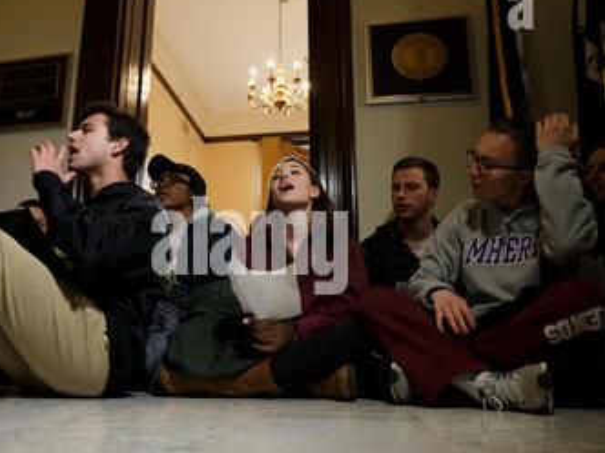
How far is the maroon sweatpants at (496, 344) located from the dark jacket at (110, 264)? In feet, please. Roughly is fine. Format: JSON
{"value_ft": 4}
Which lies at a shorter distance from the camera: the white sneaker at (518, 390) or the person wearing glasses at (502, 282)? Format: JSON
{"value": "white sneaker"}
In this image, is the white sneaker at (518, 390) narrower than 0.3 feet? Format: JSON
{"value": false}
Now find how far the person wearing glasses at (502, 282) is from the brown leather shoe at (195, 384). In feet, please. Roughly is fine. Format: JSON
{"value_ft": 4}
